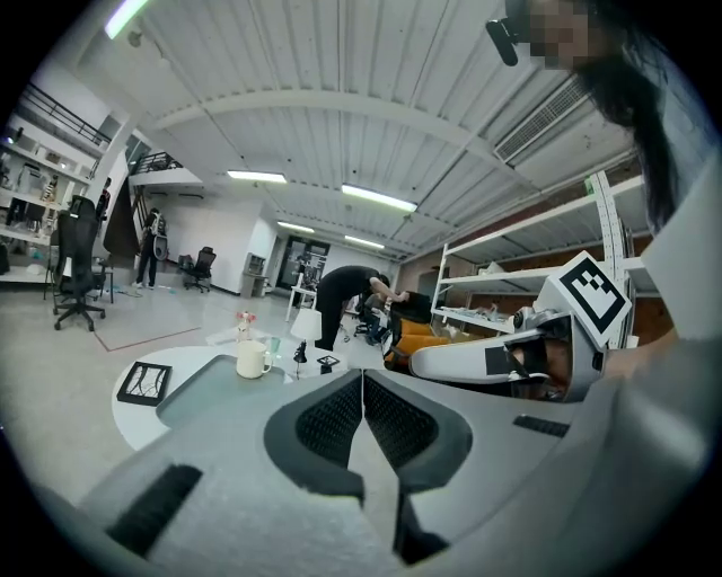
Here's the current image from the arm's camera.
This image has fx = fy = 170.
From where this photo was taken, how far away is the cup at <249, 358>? 16.3 in
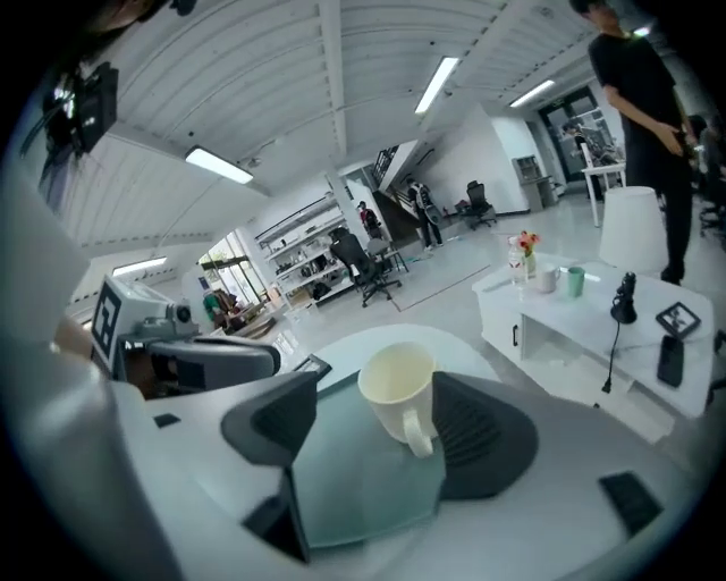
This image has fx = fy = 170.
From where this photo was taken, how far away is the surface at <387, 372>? 6.6 in
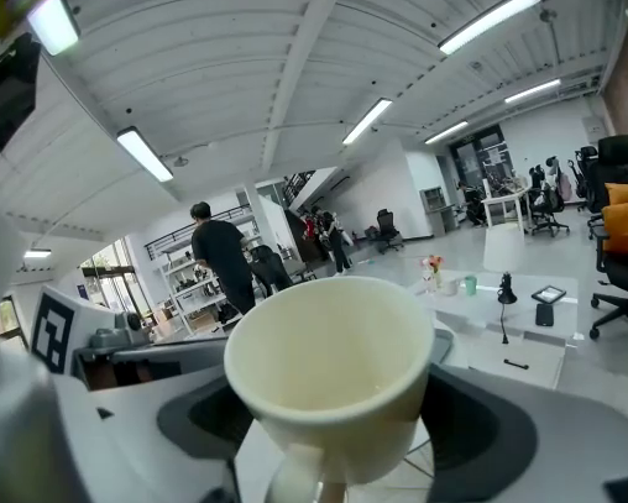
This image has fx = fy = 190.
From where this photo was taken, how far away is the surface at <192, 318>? 120.7 in
